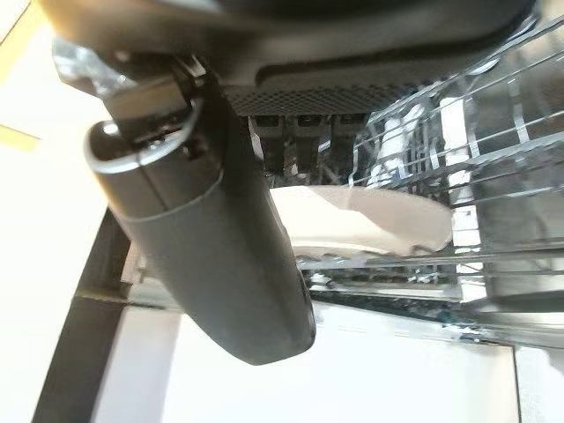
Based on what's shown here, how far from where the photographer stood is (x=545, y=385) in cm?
50.8

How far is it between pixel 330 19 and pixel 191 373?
0.21 m

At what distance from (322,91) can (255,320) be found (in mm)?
65

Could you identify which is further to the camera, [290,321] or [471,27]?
[290,321]

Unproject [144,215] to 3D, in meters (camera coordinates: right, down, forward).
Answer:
(-0.028, -0.001, 0.054)

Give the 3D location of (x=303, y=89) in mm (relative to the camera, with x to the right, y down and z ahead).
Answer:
(5, -30, 61)

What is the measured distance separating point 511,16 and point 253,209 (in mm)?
57

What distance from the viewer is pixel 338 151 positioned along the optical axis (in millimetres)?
128

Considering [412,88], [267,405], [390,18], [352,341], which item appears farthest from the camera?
[352,341]

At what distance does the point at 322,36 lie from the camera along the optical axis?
0.04 meters

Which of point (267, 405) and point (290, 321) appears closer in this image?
point (290, 321)

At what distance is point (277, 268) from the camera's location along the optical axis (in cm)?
7.3

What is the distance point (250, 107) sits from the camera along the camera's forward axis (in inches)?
2.90

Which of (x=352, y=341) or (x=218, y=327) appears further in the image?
(x=352, y=341)

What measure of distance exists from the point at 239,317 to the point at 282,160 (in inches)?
3.76

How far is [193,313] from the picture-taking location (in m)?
0.07

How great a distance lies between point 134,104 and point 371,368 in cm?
34.7

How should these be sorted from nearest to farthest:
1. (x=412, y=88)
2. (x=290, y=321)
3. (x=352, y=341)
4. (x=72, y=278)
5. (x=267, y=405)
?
(x=412, y=88)
(x=290, y=321)
(x=72, y=278)
(x=267, y=405)
(x=352, y=341)

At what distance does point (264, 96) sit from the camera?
0.07m

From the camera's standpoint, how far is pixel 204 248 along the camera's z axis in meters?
0.06

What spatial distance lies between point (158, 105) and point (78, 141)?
0.532 ft

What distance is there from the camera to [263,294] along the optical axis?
0.240 ft

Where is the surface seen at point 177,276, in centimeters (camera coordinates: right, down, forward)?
(-2.5, 1.4, 6.5)
